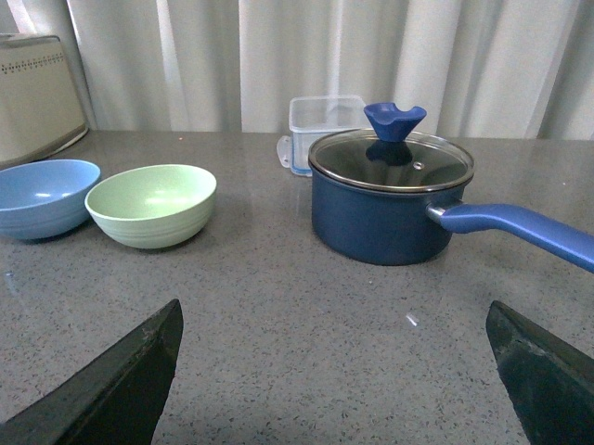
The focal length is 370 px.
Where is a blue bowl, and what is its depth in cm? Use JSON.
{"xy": [44, 192], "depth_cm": 46.8}
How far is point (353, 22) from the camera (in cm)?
63.8
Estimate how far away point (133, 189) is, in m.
0.44
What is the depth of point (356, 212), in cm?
34.9
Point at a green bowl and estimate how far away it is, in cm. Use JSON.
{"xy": [153, 206], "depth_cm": 45.4}
